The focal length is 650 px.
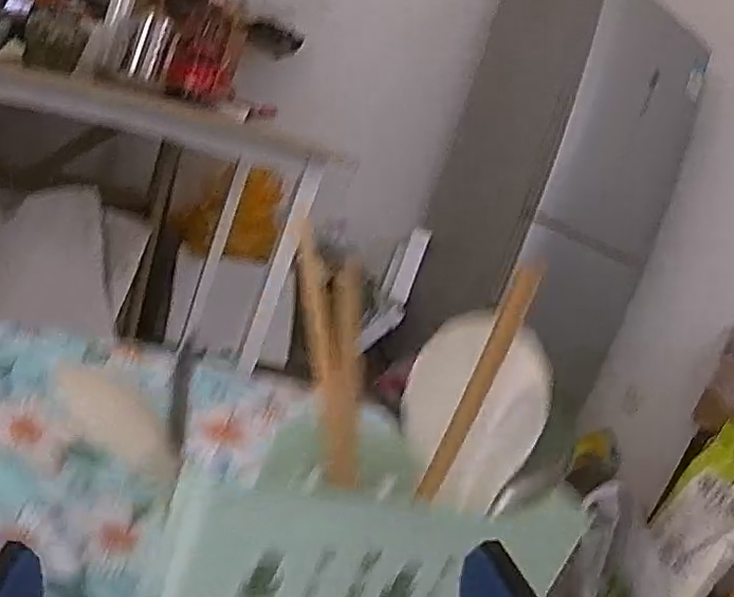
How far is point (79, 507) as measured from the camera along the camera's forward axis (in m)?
0.320

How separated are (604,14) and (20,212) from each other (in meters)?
1.747

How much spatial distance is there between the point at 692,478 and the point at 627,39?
1.318 m

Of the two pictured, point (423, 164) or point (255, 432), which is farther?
point (423, 164)

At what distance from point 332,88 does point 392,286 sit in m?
0.722

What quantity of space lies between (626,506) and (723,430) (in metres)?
0.480

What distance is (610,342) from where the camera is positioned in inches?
89.83

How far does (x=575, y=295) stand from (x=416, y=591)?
79.49 inches

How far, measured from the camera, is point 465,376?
11.20 inches

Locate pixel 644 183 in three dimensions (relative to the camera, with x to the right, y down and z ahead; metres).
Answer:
(0.967, -0.413, 2.085)

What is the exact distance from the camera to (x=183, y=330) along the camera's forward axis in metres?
1.569

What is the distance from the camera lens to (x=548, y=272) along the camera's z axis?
2043 mm

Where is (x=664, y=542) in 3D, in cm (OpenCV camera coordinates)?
(75.2, 55.3, 139.2)

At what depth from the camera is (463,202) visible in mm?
2260

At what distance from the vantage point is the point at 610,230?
209.0 centimetres

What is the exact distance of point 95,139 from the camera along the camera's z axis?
1.659 m

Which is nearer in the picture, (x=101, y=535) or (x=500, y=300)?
(x=101, y=535)

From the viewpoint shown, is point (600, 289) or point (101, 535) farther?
point (600, 289)

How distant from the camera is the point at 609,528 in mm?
1221

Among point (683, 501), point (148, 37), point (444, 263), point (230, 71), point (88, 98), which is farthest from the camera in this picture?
point (444, 263)

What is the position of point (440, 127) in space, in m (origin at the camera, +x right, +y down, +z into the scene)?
(0.288, -0.639, 2.376)

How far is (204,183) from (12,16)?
0.972 m

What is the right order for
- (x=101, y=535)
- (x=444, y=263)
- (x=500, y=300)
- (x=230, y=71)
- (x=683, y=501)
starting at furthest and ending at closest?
(x=444, y=263), (x=500, y=300), (x=230, y=71), (x=683, y=501), (x=101, y=535)
